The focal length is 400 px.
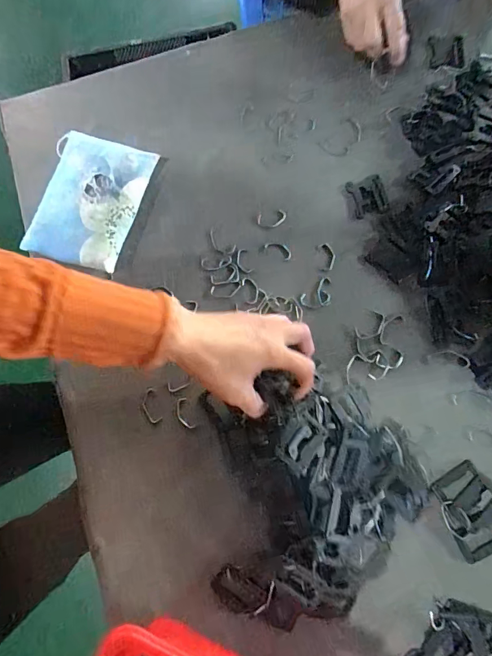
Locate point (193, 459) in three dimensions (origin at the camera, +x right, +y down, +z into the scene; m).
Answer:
(-0.057, 0.144, 0.436)

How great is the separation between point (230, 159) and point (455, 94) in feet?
1.01

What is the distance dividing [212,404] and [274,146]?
0.34 metres

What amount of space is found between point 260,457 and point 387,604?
0.18 meters

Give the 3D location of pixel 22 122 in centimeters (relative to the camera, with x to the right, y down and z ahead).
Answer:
(-30.5, -28.0, 54.4)

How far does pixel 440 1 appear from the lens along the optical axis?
60.0 cm

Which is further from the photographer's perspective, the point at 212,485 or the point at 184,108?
the point at 184,108

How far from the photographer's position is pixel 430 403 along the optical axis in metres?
0.44

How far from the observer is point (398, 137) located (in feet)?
1.71

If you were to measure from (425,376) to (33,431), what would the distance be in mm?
518

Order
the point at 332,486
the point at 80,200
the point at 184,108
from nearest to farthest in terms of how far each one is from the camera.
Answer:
the point at 332,486, the point at 80,200, the point at 184,108

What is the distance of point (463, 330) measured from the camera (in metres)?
0.45

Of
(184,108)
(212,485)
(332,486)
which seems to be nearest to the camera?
(332,486)

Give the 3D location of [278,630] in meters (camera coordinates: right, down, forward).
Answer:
(0.032, 0.296, 0.391)

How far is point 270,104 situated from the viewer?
54.1 cm

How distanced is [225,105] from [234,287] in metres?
0.25

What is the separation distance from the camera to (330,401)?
1.379 feet

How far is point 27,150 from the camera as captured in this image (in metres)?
0.55

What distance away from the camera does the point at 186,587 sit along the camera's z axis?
0.40 meters

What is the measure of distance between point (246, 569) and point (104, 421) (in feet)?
0.70

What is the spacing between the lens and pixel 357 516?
39.0cm

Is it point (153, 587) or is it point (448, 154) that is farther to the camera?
point (448, 154)

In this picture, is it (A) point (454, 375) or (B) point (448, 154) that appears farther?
(B) point (448, 154)
